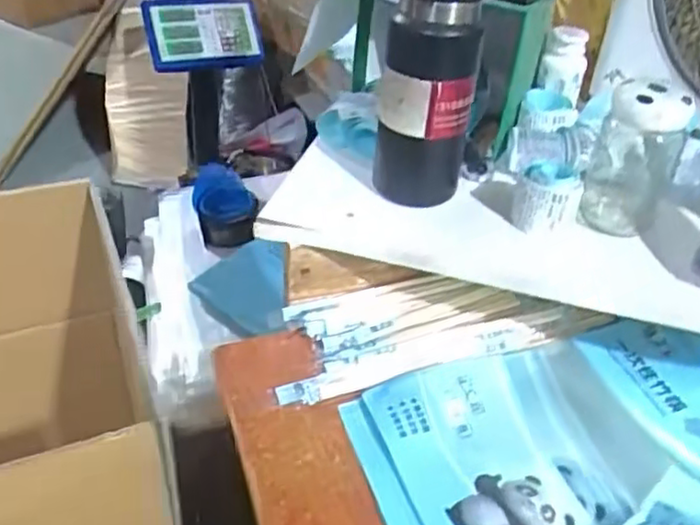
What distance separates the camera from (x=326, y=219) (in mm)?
629

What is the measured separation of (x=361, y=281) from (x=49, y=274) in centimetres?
36.1

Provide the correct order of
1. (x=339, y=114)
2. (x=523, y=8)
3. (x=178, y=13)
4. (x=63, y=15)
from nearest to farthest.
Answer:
(x=523, y=8)
(x=339, y=114)
(x=178, y=13)
(x=63, y=15)

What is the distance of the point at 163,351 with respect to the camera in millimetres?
952

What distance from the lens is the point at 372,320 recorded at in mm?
657

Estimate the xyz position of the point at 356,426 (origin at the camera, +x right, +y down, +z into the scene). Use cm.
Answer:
(0.5, 13.7, 58.2)

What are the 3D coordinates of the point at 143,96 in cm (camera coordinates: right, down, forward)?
(-48.4, -39.0, 161.6)

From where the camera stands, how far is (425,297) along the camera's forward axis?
26.75 inches

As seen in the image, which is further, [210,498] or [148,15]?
[148,15]

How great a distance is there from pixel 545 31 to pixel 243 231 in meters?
0.514

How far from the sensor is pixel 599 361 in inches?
25.74

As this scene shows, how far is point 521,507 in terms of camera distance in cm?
52.7

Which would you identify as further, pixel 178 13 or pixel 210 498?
pixel 178 13

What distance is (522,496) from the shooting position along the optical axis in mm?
536

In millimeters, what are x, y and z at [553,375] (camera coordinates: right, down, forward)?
(187, 104, 638)

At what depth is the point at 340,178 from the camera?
664mm

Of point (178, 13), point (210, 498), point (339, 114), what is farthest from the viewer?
point (178, 13)

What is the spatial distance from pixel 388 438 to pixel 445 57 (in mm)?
318

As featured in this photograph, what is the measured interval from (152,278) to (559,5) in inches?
43.44

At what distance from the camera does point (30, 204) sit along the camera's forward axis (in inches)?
28.16

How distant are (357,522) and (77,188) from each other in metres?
0.434

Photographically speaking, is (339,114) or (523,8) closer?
(523,8)

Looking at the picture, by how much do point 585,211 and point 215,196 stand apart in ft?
1.917
